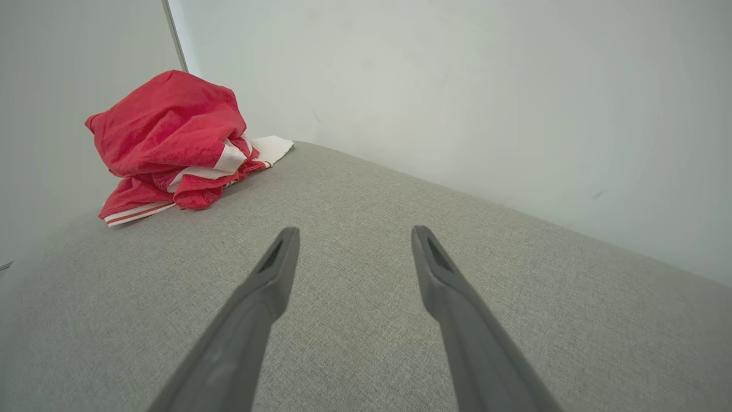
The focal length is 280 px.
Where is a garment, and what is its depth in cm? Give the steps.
Location: (171, 143)
Opposite edges: (139, 87), (211, 204)
Span in pixels = √((211 − 139)² + (204 − 87)²) = 137 px
True span ≈ 16.7 cm
Distance = focal length × true span ÷ span in pixels = 280 × 16.7 ÷ 137 = 34.1 cm
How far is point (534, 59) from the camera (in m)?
0.368
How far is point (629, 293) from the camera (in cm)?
23.4
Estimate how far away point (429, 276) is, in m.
0.085
